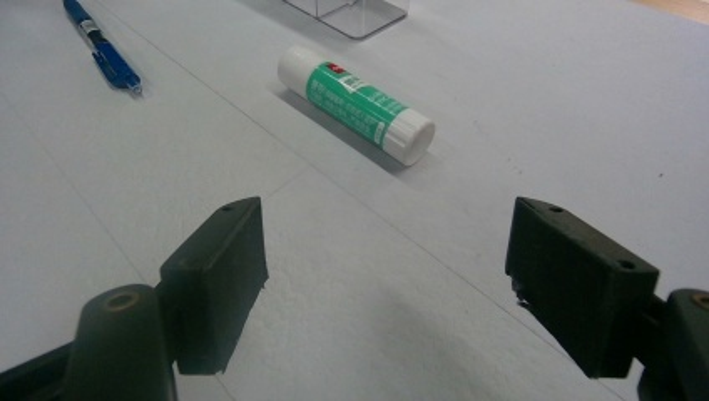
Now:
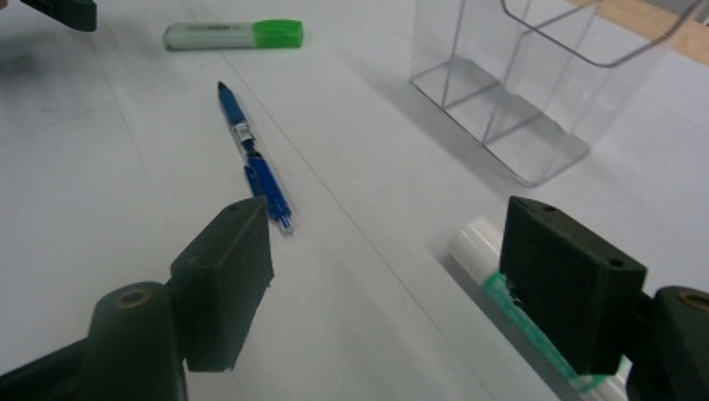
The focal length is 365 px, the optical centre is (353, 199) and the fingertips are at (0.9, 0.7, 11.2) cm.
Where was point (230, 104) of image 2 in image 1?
[75, 8]
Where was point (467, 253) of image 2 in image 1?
[291, 71]
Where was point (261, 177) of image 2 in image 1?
[109, 58]
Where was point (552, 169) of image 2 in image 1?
[374, 27]
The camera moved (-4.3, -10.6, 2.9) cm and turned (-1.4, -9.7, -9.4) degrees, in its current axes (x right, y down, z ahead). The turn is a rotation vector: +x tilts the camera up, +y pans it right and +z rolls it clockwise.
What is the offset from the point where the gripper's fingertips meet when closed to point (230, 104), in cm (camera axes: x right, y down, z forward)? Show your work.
Match in image 1: (75, 8)
Lens distortion: small
Without the rotation = (75, 8) rotated by (1.4, 9.7, 9.4) degrees = (190, -19)
Shift in y = -19 − 104 = -123 px
Pixels from centre = -19 − 199 = -218 px
Depth = (focal length × move down − pixels from centre × move ahead) / shift = (365 × (-10.6) − (-218) × 2.9) / (-123) = (-3869 − (-632.2)) / (-123) = -3236.8 / (-123) = 26.3 cm
Right of the camera = (x − centre x) × depth / focal length = (230 − 353) × 26.3 / 365 = -8.9 cm
Down from the camera = (y − centre y) × depth / focal length = (104 − 199) × 26.3 / 365 = -6.8 cm
From the fingertips = (right, down, depth) − fingertips = (-8.9, -6.8, 26.3) − (0.9, 0.7, 11.2) = (-9.8, -7.5, 15.1) cm
Would closing now pinch that exact spot? no
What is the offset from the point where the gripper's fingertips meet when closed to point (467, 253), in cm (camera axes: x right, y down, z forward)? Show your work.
Match in image 1: (291, 71)
Lens distortion: small
Without the rotation = (291, 71) rotated by (1.4, 9.7, 9.4) degrees = (375, 59)
Shift in y = 59 − 253 = -194 px
Pixels from centre = 59 − 199 = -140 px
Depth = (focal length × move down − pixels from centre × move ahead) / shift = (365 × (-10.6) − (-140) × 2.9) / (-194) = (-3869 − (-406)) / (-194) = -3463 / (-194) = 17.9 cm
Right of the camera = (x − centre x) × depth / focal length = (467 − 353) × 17.9 / 365 = 5.6 cm
Down from the camera = (y − centre y) × depth / focal length = (253 − 199) × 17.9 / 365 = 2.6 cm
From the fingertips = (right, down, depth) − fingertips = (5.6, 2.6, 17.9) − (0.9, 0.7, 11.2) = (4.7, 1.9, 6.7) cm
Would closing now pinch that exact spot? no
